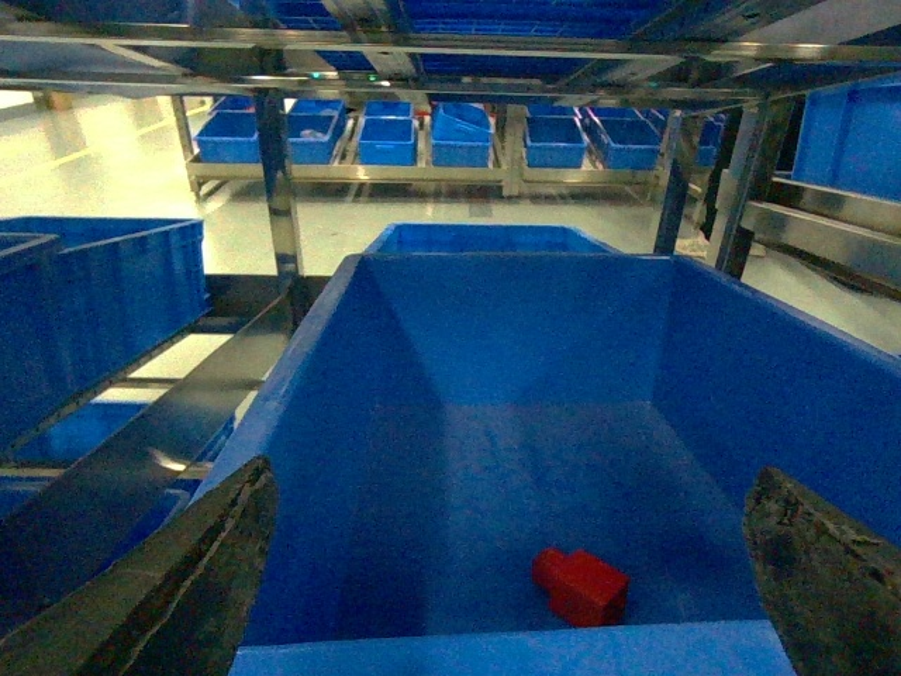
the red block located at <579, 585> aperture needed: 44 mm
